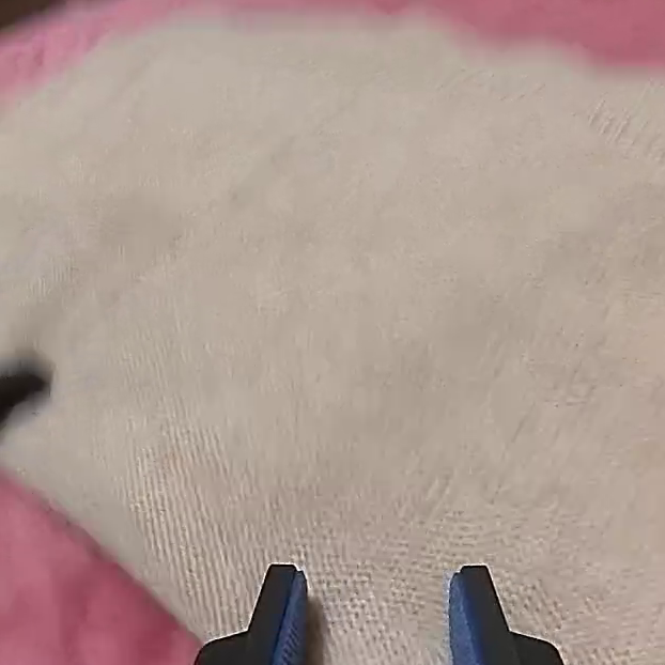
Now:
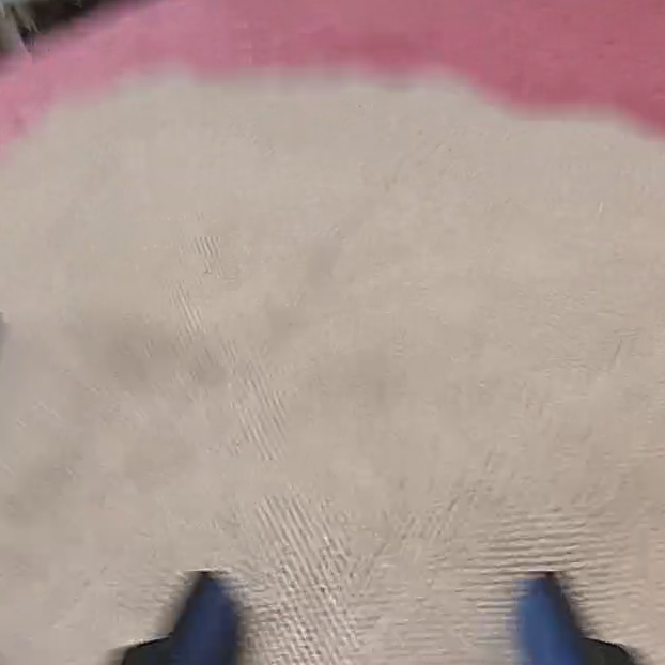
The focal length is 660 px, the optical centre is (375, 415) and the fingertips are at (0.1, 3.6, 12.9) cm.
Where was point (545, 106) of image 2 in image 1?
[546, 50]
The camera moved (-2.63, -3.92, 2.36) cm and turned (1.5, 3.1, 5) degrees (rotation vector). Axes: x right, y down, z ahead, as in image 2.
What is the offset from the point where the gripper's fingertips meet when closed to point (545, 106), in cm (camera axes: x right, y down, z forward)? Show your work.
In image 1: (546, 50)
Lens distortion: large, but it mostly cancels out here
With the camera's turn undone = (546, 50) rotated by (-1.5, -3.1, -5) degrees = (476, 65)
Disparity in x = 476 − 545 = -69 px
Pixels from centre = 476 − 375 = 101 px
Depth = (focal length × move right − pixels from centre × move ahead) ÷ disparity = (660 × (-2.63) − 101 × 2.36) ÷ (-69) = (-1735.8 − 238.36) ÷ (-69) = -1974.16 ÷ (-69) = 28.6 cm
Right of the camera ≈ 8.2 cm
Down from the camera ≈ -14.9 cm
From the fingertips = (right, down, depth) − fingertips = (8.2, -14.9, 28.6) − (0.1, 3.6, 12.9) = (8.1, -18.5, 15.7) cm
Would closing now pinch that exact spot? no
